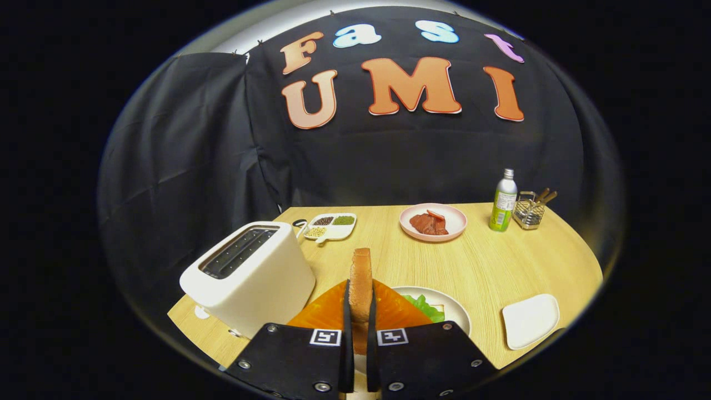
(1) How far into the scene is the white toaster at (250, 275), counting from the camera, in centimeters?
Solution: 16.7 cm
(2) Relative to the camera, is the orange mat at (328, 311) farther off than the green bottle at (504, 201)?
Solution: no
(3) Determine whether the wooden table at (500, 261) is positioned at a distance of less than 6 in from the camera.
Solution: no
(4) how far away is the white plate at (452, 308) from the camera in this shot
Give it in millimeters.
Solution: 219 mm
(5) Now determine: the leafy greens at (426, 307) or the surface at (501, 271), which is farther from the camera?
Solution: the surface at (501, 271)
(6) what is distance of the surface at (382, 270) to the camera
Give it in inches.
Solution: 14.8 in
